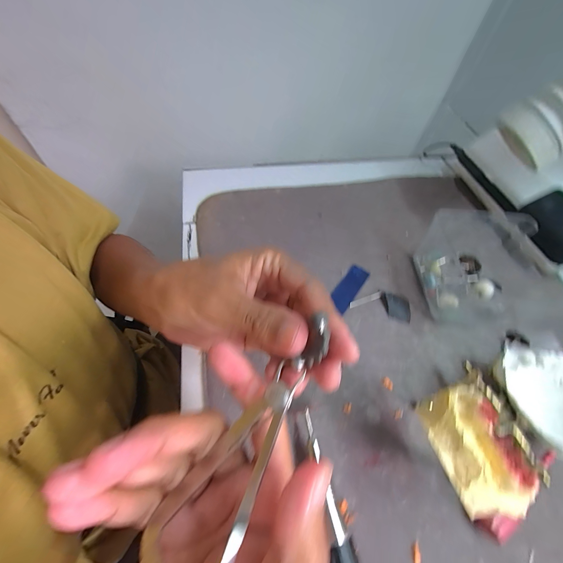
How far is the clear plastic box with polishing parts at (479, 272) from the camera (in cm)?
24.8
